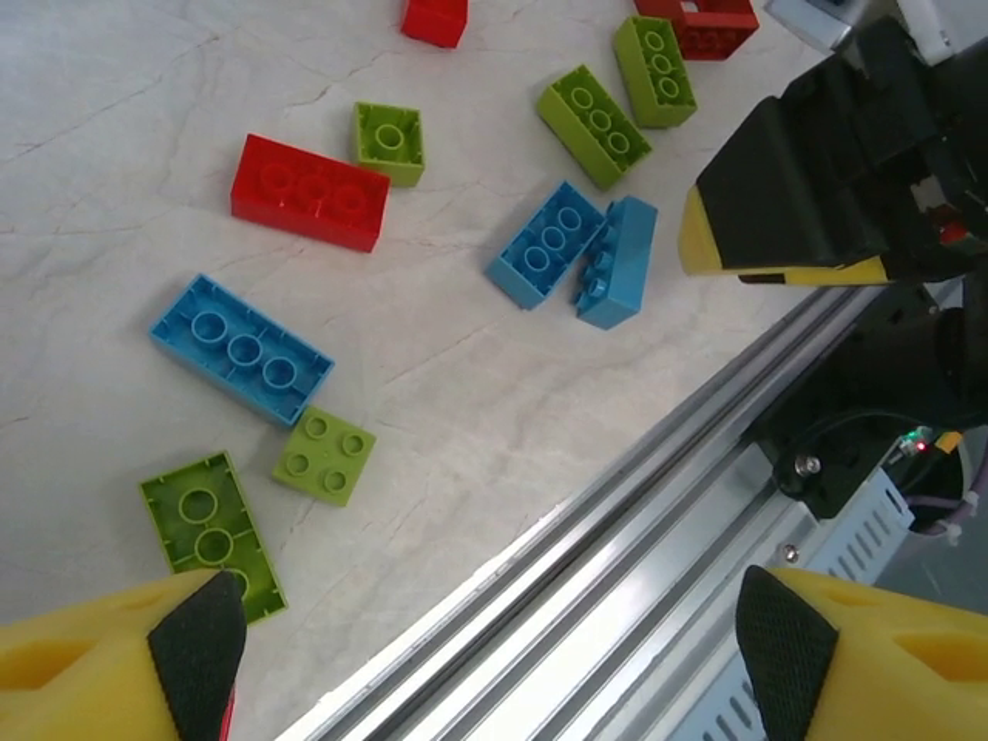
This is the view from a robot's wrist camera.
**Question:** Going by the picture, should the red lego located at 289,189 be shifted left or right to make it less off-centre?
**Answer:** Right

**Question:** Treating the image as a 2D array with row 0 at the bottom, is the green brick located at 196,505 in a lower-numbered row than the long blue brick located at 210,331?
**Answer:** Yes

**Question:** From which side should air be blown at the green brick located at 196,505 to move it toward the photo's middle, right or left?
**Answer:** Left

